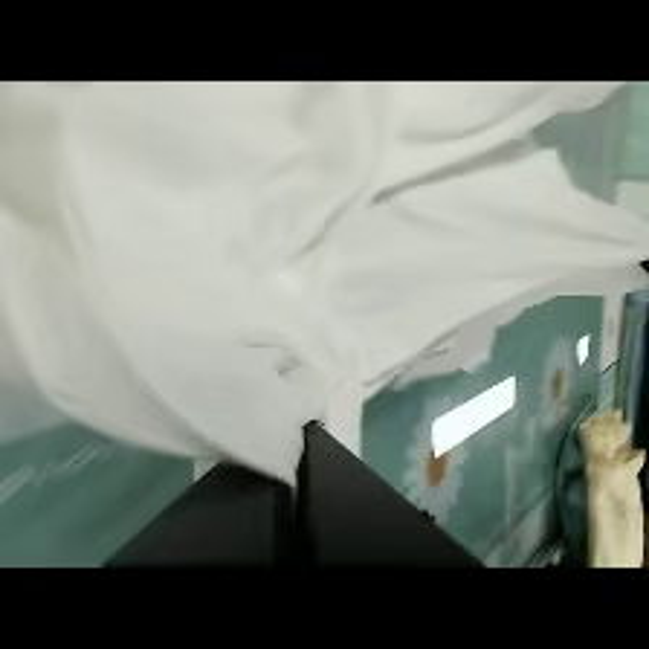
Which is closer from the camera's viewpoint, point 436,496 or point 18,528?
point 18,528

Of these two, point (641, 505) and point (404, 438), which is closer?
point (404, 438)

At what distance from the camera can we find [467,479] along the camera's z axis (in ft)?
2.134

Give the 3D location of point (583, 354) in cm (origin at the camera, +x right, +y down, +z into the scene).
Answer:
(35.5, 2.4, 88.0)

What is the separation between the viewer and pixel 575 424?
87.6 cm

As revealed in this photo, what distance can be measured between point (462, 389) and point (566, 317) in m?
0.266

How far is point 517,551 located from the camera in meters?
0.756

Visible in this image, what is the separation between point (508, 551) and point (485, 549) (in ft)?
0.207

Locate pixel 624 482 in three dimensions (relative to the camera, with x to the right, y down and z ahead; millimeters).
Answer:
(406, 185, 877)

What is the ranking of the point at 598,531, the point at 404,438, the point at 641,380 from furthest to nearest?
the point at 641,380
the point at 598,531
the point at 404,438

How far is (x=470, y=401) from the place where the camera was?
0.640 metres

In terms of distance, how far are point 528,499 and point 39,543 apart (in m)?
0.602

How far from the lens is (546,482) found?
0.810 meters

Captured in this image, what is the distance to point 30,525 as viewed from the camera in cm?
29.9

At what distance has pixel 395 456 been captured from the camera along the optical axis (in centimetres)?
54.6

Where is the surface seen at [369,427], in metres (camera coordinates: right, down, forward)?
(0.049, 0.068, 0.516)

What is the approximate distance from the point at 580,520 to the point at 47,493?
774mm

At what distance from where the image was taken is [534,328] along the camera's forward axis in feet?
2.440

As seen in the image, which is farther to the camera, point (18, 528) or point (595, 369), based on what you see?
point (595, 369)

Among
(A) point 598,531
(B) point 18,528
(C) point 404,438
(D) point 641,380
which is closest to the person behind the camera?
(B) point 18,528

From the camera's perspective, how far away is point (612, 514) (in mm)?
864

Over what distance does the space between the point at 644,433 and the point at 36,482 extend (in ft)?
3.456

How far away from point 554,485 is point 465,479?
248 mm
